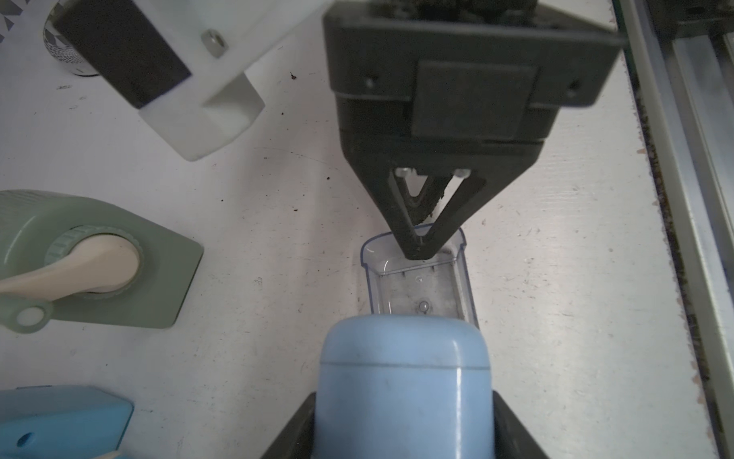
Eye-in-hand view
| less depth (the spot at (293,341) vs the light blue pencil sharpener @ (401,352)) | the light blue pencil sharpener @ (401,352) |
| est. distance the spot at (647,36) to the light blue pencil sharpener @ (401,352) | 273 mm |
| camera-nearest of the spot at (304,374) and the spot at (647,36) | the spot at (304,374) |
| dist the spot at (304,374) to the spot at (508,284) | 130 mm |
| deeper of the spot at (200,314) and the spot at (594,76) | the spot at (200,314) |
